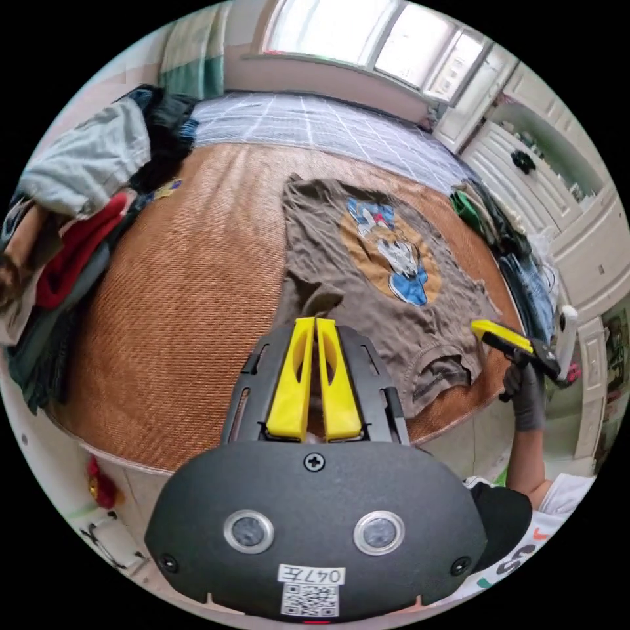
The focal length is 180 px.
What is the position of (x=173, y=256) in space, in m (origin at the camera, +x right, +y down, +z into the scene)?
(-0.631, -0.284, 0.636)

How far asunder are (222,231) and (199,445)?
88.9cm

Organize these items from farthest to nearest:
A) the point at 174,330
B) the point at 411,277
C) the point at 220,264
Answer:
the point at 411,277
the point at 220,264
the point at 174,330

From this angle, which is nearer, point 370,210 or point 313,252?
point 313,252

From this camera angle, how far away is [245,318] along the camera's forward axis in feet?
2.12

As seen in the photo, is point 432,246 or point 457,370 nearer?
point 457,370

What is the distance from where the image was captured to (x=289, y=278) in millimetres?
736

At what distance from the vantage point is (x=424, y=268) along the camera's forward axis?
99.5 cm

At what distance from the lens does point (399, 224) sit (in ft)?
3.61

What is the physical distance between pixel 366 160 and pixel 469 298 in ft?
5.43

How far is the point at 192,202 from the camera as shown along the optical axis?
0.76 m

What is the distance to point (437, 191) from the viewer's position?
163.4 cm

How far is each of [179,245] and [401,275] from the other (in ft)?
3.66

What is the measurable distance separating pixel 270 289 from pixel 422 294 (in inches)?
30.70

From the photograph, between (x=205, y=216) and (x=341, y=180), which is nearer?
(x=205, y=216)

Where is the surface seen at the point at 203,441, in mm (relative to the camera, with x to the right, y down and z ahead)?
(-385, 405, 474)

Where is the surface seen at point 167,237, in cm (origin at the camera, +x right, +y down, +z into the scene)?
(-71.2, -39.5, 65.2)

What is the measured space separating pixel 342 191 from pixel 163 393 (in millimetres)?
1477

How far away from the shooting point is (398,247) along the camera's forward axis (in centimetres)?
99.5

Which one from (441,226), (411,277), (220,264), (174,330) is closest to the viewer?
(174,330)

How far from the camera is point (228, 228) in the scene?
76.2 centimetres

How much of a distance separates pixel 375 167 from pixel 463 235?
3.674 ft

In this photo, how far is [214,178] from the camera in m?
0.86
